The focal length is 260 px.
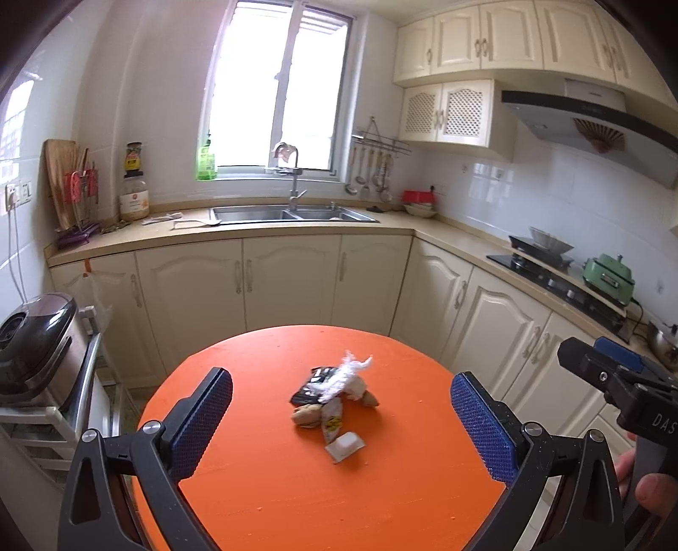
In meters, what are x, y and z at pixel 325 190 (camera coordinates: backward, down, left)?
(-1.843, -0.776, 0.109)

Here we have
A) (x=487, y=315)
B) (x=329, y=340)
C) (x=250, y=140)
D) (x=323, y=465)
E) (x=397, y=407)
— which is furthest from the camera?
(x=250, y=140)

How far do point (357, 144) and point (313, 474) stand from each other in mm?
2035

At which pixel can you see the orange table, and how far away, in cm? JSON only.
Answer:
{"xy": [262, 479], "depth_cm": 28.0}

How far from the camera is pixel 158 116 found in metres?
1.020

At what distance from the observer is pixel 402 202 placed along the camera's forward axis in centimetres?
212.9

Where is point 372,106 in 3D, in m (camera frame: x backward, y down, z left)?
(-1.678, -1.466, -0.247)

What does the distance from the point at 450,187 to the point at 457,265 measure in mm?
899

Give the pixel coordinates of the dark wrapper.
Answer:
(311, 383)

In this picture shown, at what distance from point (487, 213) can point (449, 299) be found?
758 millimetres

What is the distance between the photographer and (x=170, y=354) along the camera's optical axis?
48.84 inches

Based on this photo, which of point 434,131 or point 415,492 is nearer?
point 415,492

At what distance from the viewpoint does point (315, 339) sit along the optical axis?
57.3 centimetres

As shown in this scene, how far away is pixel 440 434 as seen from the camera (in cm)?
37.1

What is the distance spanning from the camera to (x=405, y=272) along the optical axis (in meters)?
1.742

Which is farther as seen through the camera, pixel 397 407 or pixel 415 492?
pixel 397 407

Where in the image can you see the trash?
(335, 403)

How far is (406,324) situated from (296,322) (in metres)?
0.737

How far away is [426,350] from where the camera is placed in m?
1.644

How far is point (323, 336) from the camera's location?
0.586 metres
